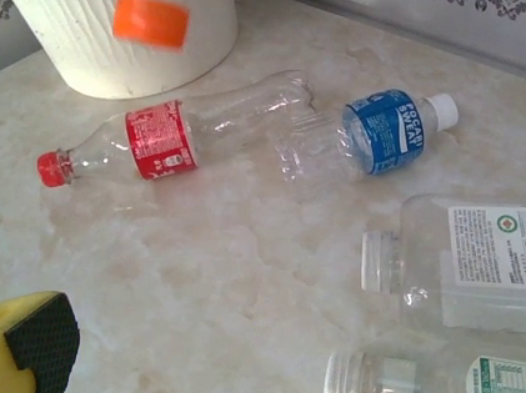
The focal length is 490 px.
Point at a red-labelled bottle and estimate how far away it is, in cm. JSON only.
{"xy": [158, 139], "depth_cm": 40.4}
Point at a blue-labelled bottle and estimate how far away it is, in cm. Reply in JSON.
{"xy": [381, 132], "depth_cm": 38.1}
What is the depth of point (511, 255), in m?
0.30
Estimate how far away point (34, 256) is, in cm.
39.2
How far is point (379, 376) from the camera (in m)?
0.26
